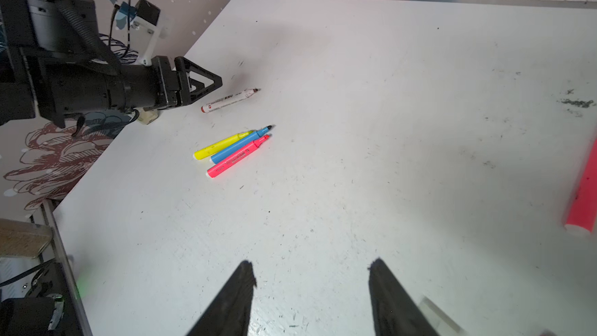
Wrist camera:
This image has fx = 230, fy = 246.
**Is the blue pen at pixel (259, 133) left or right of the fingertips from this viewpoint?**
left

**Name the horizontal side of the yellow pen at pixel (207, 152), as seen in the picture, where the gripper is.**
right

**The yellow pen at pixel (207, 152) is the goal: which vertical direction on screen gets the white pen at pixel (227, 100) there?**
down

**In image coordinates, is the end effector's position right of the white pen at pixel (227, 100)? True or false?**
True.

